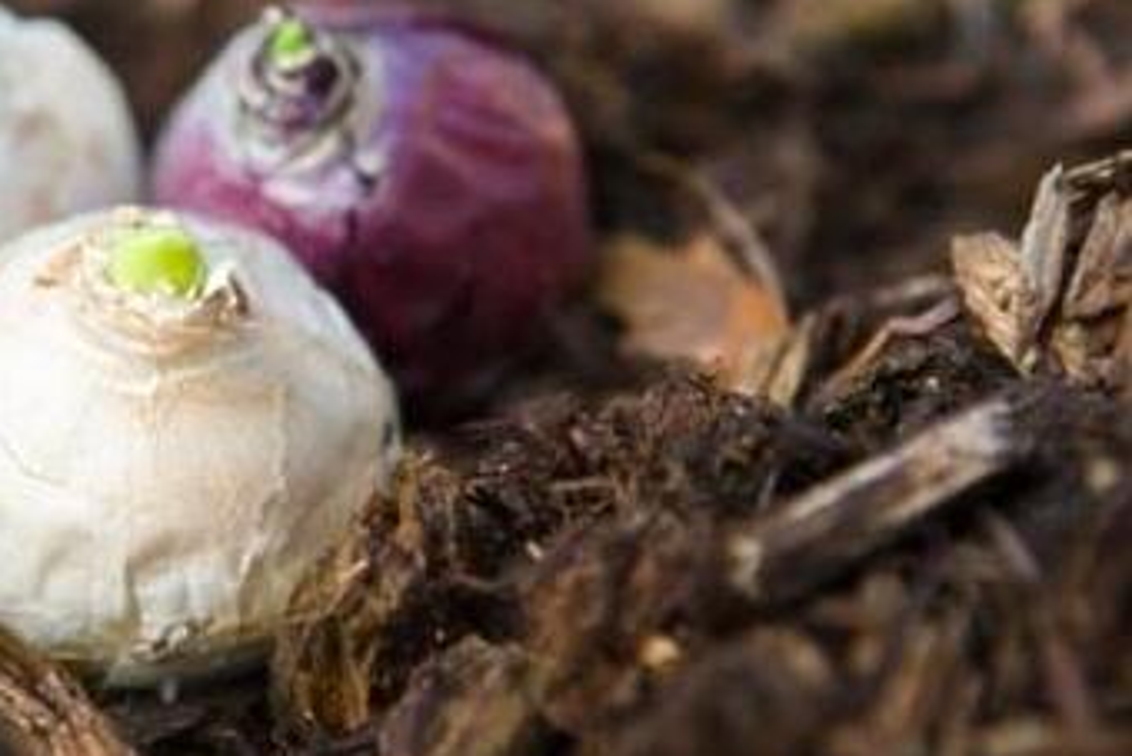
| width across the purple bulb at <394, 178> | 46 millimetres |
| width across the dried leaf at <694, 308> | 15 millimetres |
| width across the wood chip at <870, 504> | 7 millimetres |
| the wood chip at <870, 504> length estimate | 30 millimetres |
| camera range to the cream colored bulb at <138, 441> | 420 millimetres |
